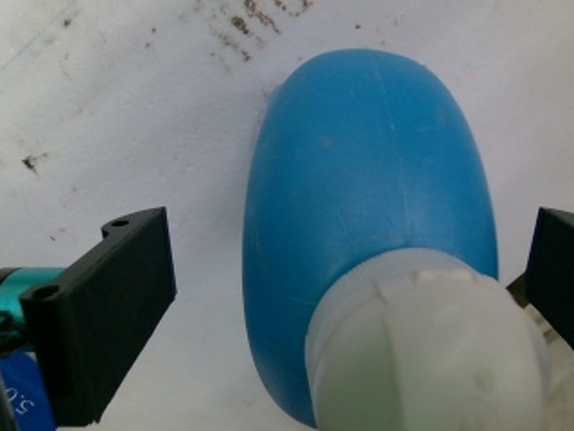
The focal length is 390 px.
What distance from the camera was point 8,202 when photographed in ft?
0.727

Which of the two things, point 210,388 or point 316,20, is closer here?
point 316,20

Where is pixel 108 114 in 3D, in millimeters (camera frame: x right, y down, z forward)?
(-95, -54, 215)

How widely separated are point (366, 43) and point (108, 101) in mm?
144

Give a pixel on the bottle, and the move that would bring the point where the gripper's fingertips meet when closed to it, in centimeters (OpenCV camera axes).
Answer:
(365, 189), offset (-0.5, -1.2, -4.8)

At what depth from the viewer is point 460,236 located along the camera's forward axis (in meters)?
0.066

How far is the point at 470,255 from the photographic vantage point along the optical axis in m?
0.066

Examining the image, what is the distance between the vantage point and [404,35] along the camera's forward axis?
21.7cm

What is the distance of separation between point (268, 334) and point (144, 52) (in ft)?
0.619

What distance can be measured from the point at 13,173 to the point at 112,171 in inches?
1.97

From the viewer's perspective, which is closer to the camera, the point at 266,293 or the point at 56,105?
the point at 266,293

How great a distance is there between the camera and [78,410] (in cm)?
6.8

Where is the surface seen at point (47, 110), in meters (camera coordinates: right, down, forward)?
(-0.125, -0.055, 0.212)

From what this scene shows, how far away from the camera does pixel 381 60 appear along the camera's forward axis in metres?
0.077

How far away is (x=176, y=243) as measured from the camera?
0.771 feet

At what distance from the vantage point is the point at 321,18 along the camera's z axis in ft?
0.693

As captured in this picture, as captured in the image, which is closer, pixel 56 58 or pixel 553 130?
pixel 56 58

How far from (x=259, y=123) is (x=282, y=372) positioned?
0.565 ft
